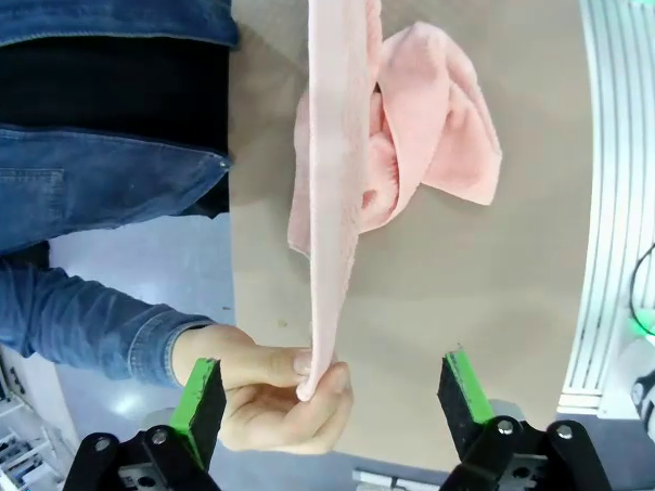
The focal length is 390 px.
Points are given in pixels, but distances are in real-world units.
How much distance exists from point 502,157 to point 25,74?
2.047ft

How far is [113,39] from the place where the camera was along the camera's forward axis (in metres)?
0.41

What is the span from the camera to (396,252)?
1.970ft

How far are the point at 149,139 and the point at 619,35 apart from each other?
82.0 cm

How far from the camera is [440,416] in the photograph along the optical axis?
0.61 metres

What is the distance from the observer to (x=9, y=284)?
347 millimetres

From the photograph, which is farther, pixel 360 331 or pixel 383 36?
pixel 360 331

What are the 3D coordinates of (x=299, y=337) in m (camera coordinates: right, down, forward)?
(-0.050, 0.165, 0.692)

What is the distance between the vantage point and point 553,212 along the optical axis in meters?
0.50

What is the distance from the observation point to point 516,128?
1.646ft

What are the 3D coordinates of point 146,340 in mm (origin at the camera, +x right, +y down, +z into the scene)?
(-149, 78, 294)

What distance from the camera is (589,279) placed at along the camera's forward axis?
0.61 metres

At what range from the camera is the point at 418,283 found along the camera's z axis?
0.59 metres

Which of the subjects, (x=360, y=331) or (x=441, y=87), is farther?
(x=360, y=331)

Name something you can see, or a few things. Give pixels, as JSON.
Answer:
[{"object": "towel", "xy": [335, 183]}]

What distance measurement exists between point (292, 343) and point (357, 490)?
5.113 feet

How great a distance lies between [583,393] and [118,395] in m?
2.81

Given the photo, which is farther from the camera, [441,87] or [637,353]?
[637,353]
